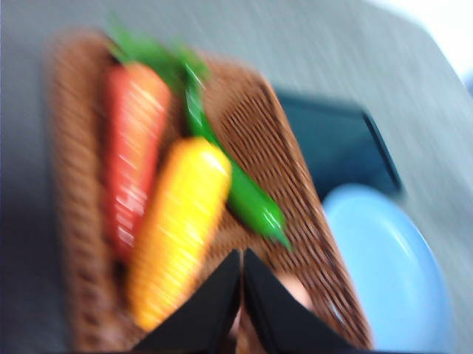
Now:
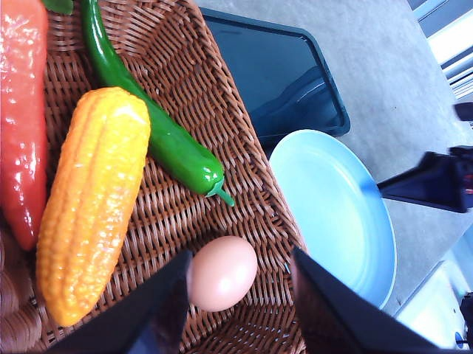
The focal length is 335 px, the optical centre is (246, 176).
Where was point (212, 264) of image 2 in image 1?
hidden
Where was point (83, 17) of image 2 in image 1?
[185, 90]
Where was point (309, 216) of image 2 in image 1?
[362, 276]
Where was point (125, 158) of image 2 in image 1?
[206, 196]
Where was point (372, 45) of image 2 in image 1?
[428, 122]
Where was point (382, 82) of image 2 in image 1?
[439, 156]
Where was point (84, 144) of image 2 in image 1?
[178, 182]
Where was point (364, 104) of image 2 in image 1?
[420, 175]
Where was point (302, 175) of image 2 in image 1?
[356, 235]
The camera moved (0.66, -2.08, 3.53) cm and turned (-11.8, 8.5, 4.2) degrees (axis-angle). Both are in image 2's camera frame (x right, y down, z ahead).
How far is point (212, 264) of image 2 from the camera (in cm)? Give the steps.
Match in image 1: hidden, so can't triangulate
Depth ≈ 22.1 cm
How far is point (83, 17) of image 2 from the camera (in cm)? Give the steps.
Match in image 1: (185, 90)
Lens distortion: small
Without the rotation = (185, 90) rotated by (11.8, -8.5, -4.2) degrees = (115, 13)
Disparity in x = 115 - 83 = 32 px
Pixels from centre = 115 - 246 = -131 px
Depth = (focal length * move right - pixels from centre * move ahead) / disparity = (335 * 0.66 - (-131) * 3.53) / 32 = (221.1 - (-462.43)) / 32 = 683.53 / 32 = 21.4 cm
